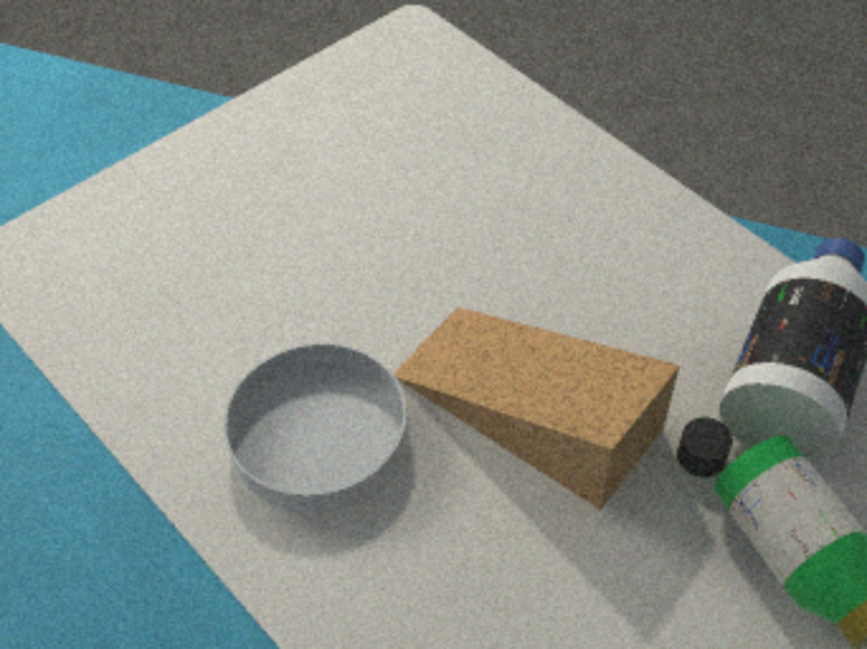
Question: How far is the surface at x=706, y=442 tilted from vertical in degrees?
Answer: about 89°

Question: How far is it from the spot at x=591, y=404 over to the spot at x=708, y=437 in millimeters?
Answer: about 76 mm

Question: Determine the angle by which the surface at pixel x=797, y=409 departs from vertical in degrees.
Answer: about 1°

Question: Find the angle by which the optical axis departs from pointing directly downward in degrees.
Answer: about 38°

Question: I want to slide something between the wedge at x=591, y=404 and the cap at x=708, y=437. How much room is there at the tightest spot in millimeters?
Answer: about 13 mm

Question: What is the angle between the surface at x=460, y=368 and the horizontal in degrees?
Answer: about 23°

